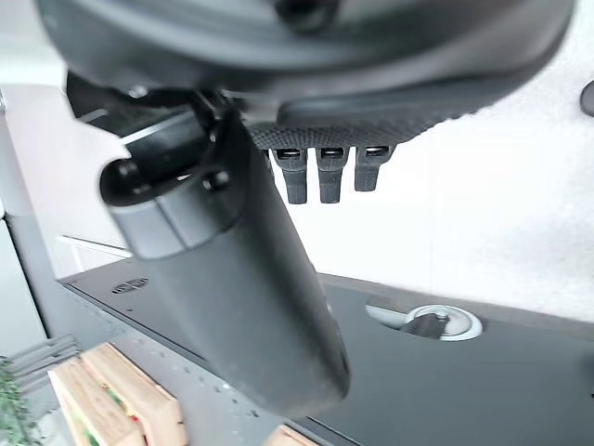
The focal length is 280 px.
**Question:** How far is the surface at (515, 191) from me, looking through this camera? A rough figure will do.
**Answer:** The depth of the surface at (515, 191) is 49 centimetres.

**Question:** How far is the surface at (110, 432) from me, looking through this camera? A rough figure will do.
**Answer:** The depth of the surface at (110, 432) is 54 centimetres.

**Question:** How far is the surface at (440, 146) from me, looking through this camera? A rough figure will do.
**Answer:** The depth of the surface at (440, 146) is 54 centimetres.

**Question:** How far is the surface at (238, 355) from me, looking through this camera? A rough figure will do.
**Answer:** The depth of the surface at (238, 355) is 7 centimetres.

